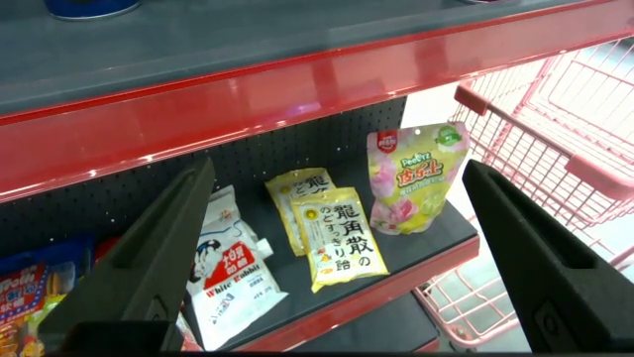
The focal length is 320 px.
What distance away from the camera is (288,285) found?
53.3 cm

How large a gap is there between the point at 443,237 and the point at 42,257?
68.6 cm

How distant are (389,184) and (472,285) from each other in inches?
27.81

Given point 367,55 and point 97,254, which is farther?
point 97,254

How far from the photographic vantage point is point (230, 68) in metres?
0.19

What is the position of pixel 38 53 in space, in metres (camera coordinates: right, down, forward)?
(-0.179, -0.083, 0.206)

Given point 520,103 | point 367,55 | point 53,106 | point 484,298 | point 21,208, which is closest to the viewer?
point 53,106

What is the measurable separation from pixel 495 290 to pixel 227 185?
3.025ft

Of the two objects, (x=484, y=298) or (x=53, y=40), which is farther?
(x=484, y=298)

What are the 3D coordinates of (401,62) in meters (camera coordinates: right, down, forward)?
(0.059, -0.084, 0.227)

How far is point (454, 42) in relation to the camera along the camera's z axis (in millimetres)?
239

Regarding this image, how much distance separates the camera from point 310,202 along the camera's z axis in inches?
24.53

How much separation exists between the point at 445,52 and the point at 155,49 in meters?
0.20

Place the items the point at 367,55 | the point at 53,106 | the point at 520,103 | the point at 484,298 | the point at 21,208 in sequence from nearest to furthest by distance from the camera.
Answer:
the point at 53,106, the point at 367,55, the point at 21,208, the point at 520,103, the point at 484,298

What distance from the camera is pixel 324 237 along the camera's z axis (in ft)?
1.86

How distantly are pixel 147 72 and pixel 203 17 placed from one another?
0.10 meters

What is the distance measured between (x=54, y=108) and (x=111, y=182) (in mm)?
448

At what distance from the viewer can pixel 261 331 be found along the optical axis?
483mm

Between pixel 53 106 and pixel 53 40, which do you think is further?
pixel 53 40

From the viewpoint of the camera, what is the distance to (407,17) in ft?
0.75

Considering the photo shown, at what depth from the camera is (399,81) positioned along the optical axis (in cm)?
23.2

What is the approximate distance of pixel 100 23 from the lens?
9.62 inches

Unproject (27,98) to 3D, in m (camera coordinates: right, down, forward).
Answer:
(-0.147, -0.043, 0.163)
